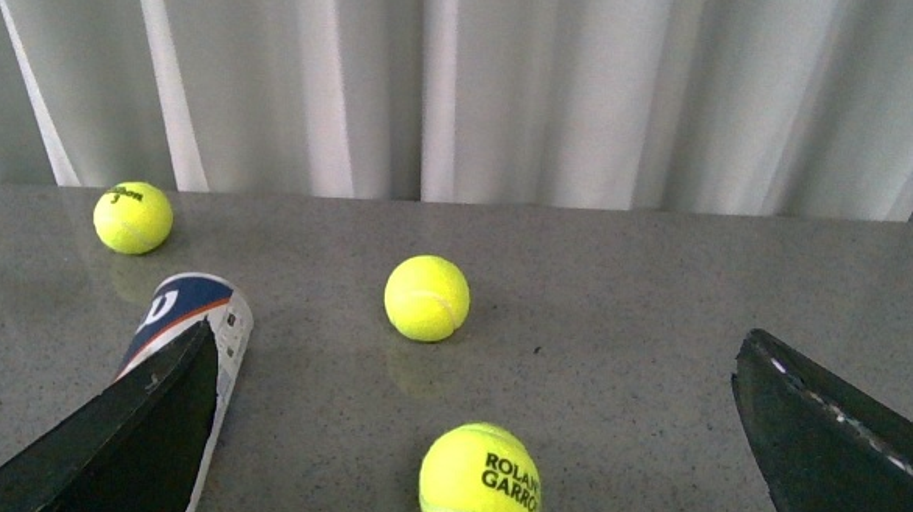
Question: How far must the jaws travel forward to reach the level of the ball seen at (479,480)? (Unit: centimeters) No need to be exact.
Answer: About 13 centimeters.

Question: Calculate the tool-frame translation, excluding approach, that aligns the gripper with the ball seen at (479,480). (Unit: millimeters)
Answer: Right: 25 millimeters; down: 216 millimeters.

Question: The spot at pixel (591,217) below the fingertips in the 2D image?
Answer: No.

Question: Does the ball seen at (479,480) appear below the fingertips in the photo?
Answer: Yes.

